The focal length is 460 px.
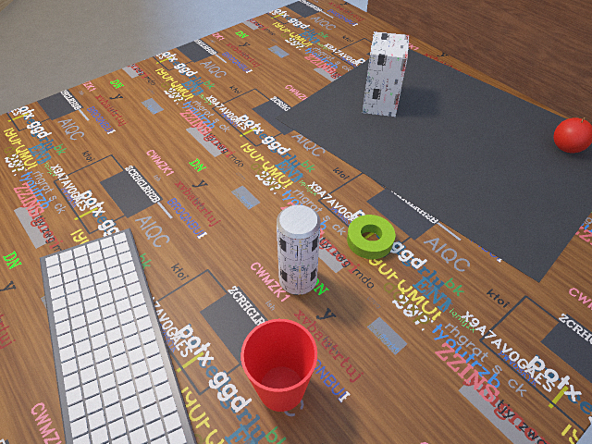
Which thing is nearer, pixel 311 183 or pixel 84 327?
pixel 84 327

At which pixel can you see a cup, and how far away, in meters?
(279,362), 0.562 meters

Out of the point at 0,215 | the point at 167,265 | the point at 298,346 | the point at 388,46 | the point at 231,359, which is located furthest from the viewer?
the point at 388,46

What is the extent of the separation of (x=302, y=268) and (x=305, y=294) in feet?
0.223

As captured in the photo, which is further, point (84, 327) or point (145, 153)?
point (145, 153)

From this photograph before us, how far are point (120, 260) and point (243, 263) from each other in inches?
6.81

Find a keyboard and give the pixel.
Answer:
[111,348]

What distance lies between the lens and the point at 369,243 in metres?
0.671

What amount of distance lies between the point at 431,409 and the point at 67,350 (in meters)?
0.444

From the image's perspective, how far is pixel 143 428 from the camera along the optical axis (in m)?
0.511

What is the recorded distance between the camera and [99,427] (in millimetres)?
514

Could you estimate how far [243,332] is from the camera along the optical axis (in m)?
0.602

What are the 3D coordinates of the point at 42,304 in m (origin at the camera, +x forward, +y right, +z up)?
(0.628, -0.345, -0.112)

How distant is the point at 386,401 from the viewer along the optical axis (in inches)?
21.50

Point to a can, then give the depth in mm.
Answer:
(298, 248), 550 mm

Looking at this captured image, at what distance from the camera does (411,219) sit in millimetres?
725

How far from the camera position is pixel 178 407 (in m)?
0.528

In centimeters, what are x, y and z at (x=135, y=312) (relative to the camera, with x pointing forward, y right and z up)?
(60.2, -20.9, -11.7)

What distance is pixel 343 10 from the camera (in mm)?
1161

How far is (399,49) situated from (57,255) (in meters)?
0.644
